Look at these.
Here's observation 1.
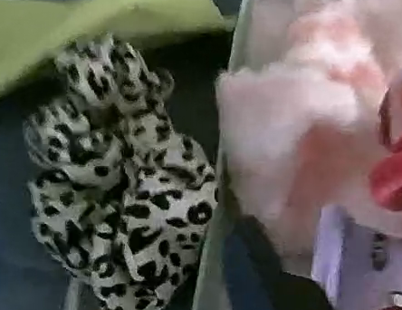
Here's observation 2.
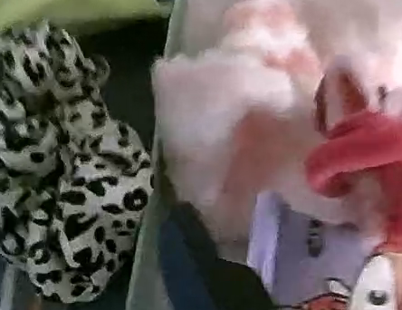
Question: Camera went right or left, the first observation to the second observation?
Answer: right

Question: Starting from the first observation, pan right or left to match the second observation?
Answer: right

